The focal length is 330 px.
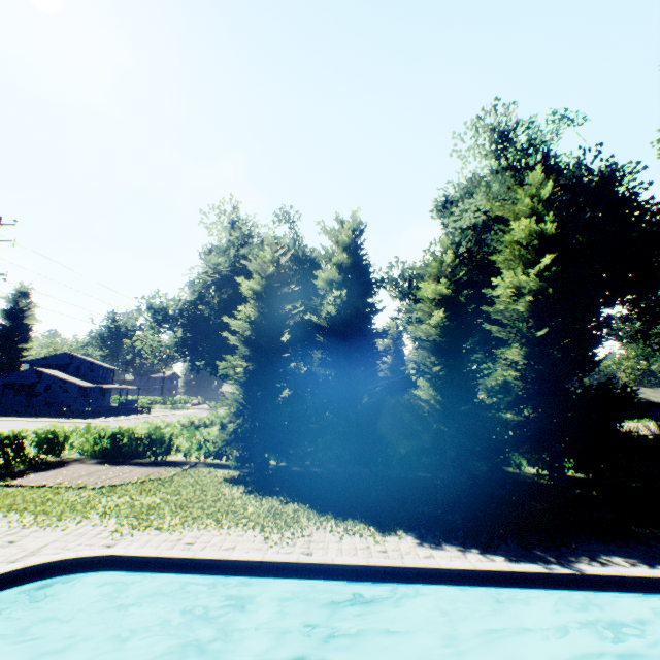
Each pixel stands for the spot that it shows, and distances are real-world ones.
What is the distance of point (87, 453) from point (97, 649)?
1471cm

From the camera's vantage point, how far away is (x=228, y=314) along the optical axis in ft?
106

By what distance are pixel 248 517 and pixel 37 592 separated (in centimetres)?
501

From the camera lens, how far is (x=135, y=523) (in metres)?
9.62

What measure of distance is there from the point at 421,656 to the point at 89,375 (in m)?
67.9

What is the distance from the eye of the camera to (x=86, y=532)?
9.05 m

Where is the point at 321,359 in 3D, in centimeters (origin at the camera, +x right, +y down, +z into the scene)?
(-42, 142, 1598)

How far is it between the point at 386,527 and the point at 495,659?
11.8 ft

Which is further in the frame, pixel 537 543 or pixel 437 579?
pixel 537 543

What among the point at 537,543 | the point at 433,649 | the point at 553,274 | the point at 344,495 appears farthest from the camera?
the point at 553,274

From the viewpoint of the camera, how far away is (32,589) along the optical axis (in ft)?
23.9

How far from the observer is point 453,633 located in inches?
295

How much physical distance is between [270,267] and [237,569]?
46.0 ft

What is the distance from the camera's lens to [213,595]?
7.71 m

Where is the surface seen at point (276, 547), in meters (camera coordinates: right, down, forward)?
(-1.38, 5.62, 8.55)

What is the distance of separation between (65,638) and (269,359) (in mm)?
11552

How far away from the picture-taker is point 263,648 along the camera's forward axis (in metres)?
7.49

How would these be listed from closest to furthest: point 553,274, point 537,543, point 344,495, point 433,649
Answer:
point 433,649 < point 537,543 < point 344,495 < point 553,274

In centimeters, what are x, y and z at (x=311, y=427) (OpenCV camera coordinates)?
(-85, 460, 1558)

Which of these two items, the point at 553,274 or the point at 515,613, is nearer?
the point at 515,613

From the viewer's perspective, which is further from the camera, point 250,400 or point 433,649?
point 250,400

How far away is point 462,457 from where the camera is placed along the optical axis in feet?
49.3

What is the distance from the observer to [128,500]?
1171cm
